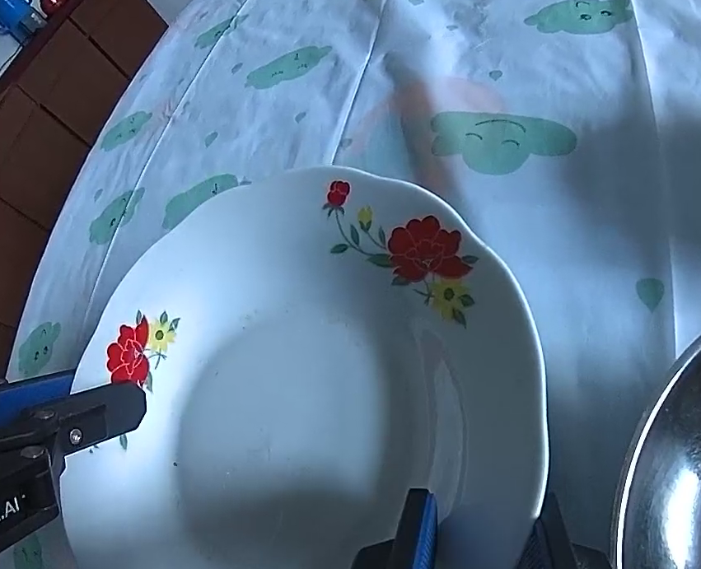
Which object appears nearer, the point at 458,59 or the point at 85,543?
the point at 85,543

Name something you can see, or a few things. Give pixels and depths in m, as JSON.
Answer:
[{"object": "flowered plate", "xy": [305, 402], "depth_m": 0.159}]

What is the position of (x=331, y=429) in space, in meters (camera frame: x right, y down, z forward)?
(-0.007, 0.044, 0.151)

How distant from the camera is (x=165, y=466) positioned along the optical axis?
0.171 metres

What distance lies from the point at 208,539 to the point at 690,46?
324 millimetres

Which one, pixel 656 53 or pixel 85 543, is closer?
pixel 85 543

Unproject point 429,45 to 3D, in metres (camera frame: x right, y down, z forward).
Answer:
(0.040, -0.149, 0.287)

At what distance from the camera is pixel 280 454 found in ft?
0.508

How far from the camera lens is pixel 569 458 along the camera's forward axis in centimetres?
15.0

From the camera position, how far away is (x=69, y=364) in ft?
1.025

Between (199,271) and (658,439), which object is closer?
(658,439)

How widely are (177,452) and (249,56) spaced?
0.329m

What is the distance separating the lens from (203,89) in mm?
394

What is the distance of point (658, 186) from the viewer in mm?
182

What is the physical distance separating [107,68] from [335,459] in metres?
2.402

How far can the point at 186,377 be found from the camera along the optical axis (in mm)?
183

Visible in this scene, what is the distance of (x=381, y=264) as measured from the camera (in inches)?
6.19

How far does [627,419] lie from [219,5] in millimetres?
566
